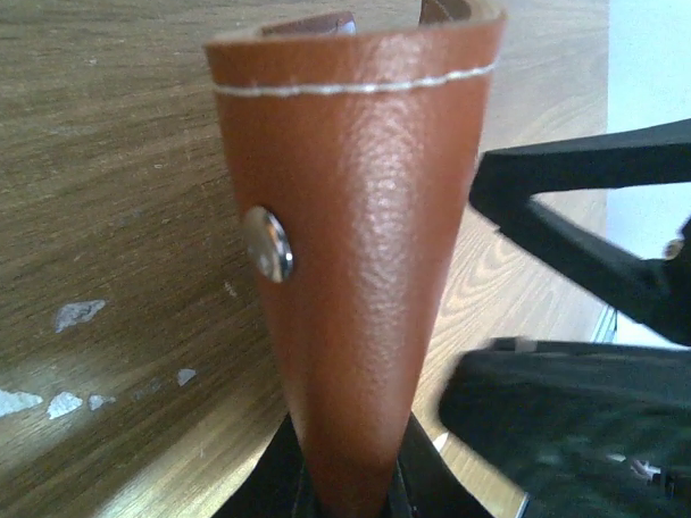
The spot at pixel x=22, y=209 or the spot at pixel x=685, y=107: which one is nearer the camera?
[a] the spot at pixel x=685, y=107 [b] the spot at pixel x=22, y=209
[b]
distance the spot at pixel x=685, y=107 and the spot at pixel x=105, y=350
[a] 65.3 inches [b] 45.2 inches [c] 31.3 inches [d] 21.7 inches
[d]
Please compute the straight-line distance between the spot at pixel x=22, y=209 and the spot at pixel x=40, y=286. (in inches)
0.5 inches
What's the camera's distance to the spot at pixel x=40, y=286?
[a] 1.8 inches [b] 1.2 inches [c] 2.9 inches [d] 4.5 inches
[c]
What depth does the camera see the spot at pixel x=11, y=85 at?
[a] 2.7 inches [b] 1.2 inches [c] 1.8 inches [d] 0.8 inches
[a]
